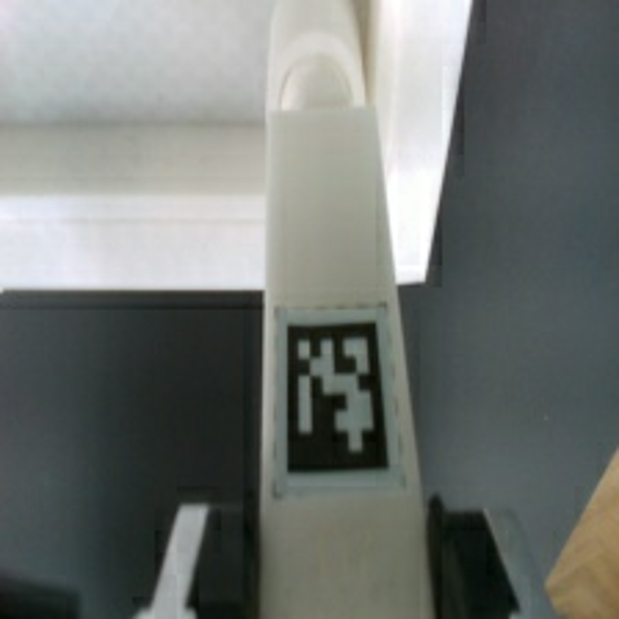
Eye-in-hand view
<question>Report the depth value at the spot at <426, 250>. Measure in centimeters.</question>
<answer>17.1cm</answer>
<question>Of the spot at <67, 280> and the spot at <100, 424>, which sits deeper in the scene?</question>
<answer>the spot at <100, 424></answer>
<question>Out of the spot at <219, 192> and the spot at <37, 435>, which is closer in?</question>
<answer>the spot at <219, 192></answer>
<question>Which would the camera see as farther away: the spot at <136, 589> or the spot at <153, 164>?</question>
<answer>the spot at <136, 589></answer>
